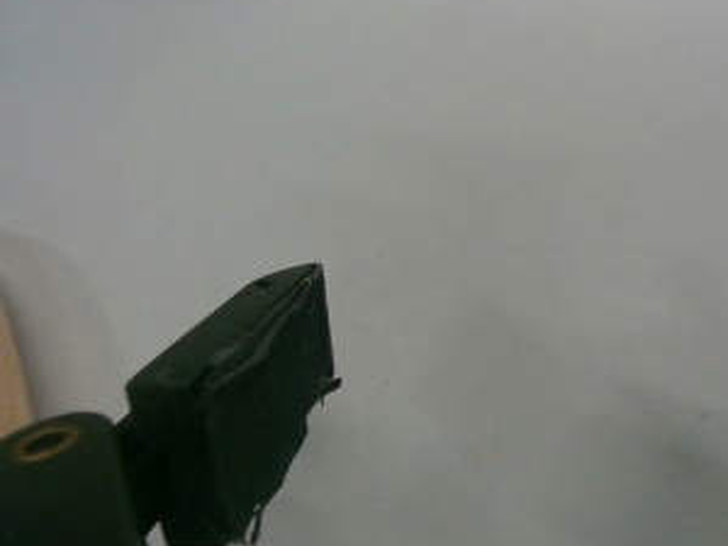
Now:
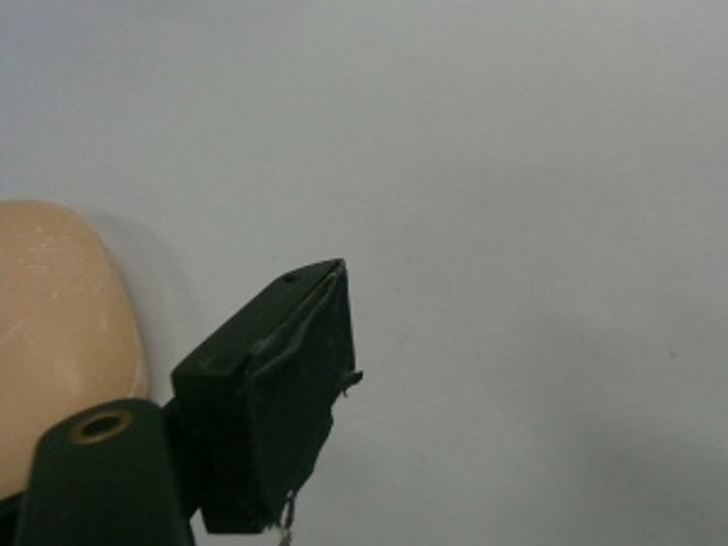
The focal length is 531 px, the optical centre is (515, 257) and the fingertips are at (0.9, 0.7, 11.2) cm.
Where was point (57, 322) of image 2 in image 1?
out of view
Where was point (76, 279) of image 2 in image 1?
out of view
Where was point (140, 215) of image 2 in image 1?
[48, 233]
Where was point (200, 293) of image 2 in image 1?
[117, 324]
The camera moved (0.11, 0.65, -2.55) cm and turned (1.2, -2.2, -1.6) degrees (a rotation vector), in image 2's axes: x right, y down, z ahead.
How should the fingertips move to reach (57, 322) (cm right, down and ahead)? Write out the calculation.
In image 1: out of view, so can't triangulate
Depth ≈ 13.3 cm
Right of the camera = (x − centre x) × depth / focal length = (57 − 515) × 13.3 / 531 = -11.5 cm
Down from the camera = (y − centre y) × depth / focal length = (322 − 257) × 13.3 / 531 = 1.6 cm
Offset = (right, down, depth) − fingertips = (-11.5, 1.6, 13.3) − (0.9, 0.7, 11.2) = (-12.4, 0.9, 2.1) cm
Between the fingers? no
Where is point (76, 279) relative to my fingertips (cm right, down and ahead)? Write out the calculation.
In image 1: out of view, so can't triangulate
Depth ≈ 14.0 cm
Right of the camera = (x − centre x) × depth / focal length = (76 − 515) × 14.0 / 531 = -11.6 cm
Down from the camera = (y − centre y) × depth / focal length = (279 − 257) × 14.0 / 531 = 0.6 cm
Offset = (right, down, depth) − fingertips = (-11.6, 0.6, 14.0) − (0.9, 0.7, 11.2) = (-12.5, -0.1, 2.8) cm
Between the fingers? no
